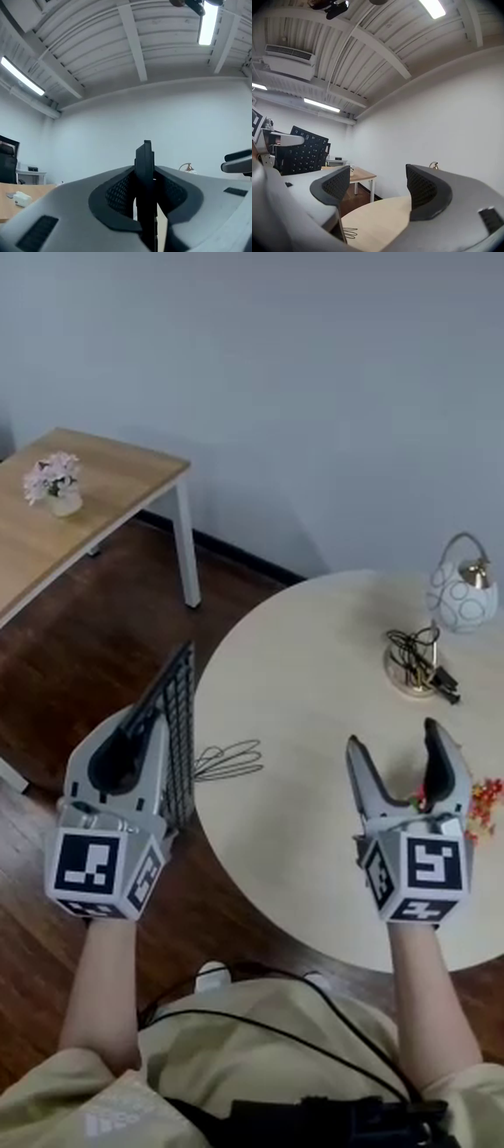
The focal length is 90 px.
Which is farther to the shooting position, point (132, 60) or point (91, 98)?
point (91, 98)

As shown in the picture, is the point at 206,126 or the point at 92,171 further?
the point at 92,171

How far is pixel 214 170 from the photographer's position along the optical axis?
0.848 m

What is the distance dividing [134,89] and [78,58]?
1.409 meters

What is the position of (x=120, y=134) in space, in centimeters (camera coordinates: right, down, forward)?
(-9.3, 15.6, 165.0)

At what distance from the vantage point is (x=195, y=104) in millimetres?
1261

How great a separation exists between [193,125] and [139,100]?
1.130 metres

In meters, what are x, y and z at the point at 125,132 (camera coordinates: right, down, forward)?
(-0.007, 0.123, 1.624)

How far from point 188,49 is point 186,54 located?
0.128 meters

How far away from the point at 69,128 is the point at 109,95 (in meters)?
1.416

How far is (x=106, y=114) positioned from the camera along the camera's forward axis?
6.309ft

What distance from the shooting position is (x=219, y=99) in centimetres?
106.1

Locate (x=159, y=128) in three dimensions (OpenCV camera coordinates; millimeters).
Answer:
(562, 49, 1411)

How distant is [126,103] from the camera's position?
1.814m

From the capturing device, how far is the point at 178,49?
1.132m

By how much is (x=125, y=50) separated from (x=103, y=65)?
0.621 m

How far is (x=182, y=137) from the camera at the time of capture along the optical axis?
1.213 meters

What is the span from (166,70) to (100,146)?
218.0 centimetres

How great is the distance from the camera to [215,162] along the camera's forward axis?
87.6cm

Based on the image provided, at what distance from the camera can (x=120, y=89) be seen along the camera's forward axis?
1.865 metres

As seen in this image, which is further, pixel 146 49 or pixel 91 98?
pixel 91 98
